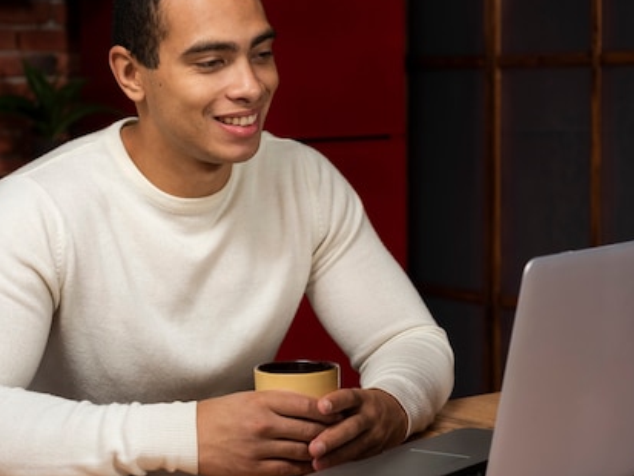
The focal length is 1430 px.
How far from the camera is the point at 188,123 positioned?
186cm

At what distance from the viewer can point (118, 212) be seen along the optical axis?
191 centimetres

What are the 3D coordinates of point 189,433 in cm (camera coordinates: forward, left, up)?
(153, 14, -21)

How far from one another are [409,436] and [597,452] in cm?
34

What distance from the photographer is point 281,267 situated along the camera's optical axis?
2.05 metres

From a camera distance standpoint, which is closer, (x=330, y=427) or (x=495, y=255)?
(x=330, y=427)

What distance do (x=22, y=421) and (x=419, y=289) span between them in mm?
2851

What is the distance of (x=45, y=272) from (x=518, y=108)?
93.2 inches

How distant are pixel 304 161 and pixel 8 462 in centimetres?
78

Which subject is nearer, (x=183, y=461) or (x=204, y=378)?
(x=183, y=461)

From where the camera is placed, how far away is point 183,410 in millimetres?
1572

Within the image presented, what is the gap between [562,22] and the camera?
3804 millimetres

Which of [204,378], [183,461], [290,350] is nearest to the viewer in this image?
[183,461]

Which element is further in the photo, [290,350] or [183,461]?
[290,350]

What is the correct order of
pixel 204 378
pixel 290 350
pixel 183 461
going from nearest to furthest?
pixel 183 461, pixel 204 378, pixel 290 350

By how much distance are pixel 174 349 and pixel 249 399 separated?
0.38 m

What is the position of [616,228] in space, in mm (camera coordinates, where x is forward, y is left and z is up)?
(3675, -772, 26)

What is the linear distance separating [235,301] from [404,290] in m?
0.25

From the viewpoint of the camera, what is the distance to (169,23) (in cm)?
185

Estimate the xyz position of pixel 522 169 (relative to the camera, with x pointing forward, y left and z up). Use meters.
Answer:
(3.95, -0.57, 0.19)

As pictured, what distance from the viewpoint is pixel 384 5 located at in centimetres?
400

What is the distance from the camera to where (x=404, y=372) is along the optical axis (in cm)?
183

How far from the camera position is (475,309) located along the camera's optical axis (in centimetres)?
415
